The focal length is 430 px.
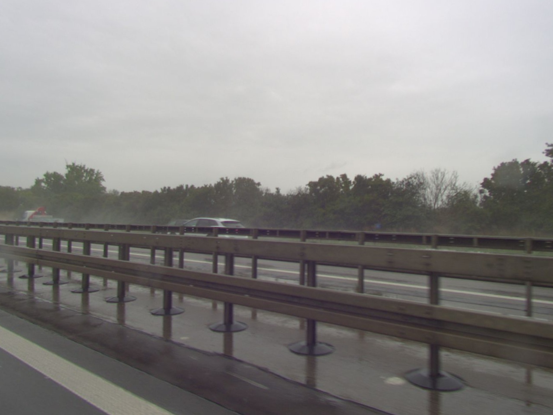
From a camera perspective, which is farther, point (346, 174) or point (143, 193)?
point (143, 193)

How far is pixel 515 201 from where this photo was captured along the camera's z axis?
26.2m

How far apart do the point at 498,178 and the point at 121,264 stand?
23274mm

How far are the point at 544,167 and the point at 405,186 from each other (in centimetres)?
843

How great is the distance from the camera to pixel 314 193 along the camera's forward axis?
35521mm

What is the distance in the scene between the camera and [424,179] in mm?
31333

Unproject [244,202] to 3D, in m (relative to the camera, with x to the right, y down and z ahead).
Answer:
(-3.08, -0.43, 41.18)

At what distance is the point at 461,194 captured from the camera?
27.1 meters

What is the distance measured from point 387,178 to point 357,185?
231 centimetres

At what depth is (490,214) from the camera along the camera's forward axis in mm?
25876

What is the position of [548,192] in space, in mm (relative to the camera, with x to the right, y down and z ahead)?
(15861, -826, 25353)

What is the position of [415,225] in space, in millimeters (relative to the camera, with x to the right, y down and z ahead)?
(9286, 1143, 29081)

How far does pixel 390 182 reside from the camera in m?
32.5

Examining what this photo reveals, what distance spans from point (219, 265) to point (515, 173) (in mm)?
20882

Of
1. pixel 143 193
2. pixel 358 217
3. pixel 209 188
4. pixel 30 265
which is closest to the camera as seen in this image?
pixel 30 265

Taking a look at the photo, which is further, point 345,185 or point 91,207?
point 91,207

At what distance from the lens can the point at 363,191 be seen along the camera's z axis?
111 ft

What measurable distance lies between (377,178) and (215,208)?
1798cm

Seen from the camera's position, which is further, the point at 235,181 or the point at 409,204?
the point at 235,181

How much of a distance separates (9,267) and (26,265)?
156 cm

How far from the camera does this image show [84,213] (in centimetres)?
5815

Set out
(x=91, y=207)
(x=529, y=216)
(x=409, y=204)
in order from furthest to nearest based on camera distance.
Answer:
(x=91, y=207)
(x=409, y=204)
(x=529, y=216)

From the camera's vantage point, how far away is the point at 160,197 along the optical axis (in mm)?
49108
